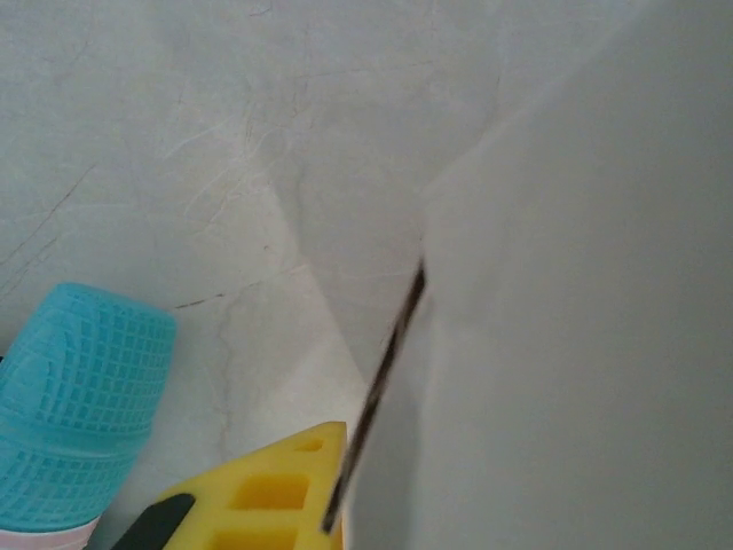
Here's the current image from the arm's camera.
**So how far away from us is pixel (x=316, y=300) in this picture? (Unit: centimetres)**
17.5 cm

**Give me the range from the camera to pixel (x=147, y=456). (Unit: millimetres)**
156 mm

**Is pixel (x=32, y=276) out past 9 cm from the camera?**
yes

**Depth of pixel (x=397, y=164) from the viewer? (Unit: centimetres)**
18.9 cm

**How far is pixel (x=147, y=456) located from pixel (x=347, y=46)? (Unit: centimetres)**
17.8 cm

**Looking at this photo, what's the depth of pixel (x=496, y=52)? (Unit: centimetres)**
20.6 cm

